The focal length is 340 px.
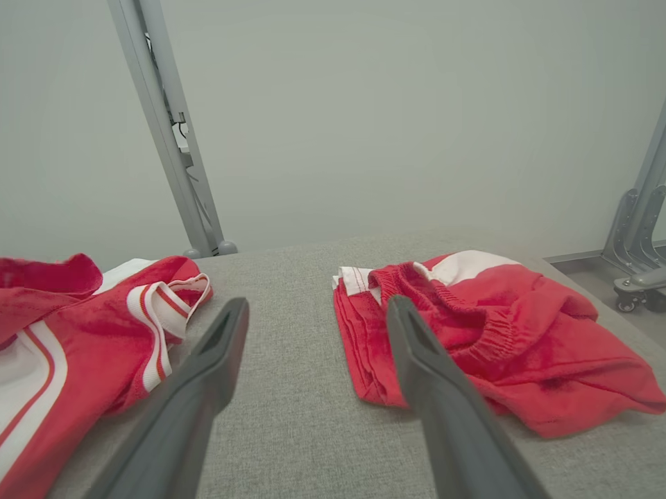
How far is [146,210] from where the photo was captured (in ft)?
2.132

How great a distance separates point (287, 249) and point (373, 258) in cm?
10.9

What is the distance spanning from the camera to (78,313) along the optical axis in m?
0.209

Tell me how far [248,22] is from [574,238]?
854 millimetres

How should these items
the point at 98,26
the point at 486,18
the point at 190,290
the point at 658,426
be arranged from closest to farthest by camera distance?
the point at 658,426
the point at 190,290
the point at 98,26
the point at 486,18

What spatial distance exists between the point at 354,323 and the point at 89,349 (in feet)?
0.580

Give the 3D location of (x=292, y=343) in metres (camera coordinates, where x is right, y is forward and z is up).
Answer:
(-0.031, 0.255, -0.071)

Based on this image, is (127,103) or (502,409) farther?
(127,103)

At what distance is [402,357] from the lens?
0.291 feet

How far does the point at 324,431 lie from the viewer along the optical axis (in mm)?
192

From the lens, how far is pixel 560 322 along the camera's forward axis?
0.214 m

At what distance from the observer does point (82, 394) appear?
0.180m

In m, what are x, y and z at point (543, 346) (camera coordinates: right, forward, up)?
(0.122, 0.205, -0.056)

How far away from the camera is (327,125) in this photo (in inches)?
25.25

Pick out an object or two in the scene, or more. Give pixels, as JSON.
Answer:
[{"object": "garment", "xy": [8, 326]}]

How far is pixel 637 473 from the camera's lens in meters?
0.168

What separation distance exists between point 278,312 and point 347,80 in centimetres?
48.2

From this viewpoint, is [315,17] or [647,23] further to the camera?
[647,23]
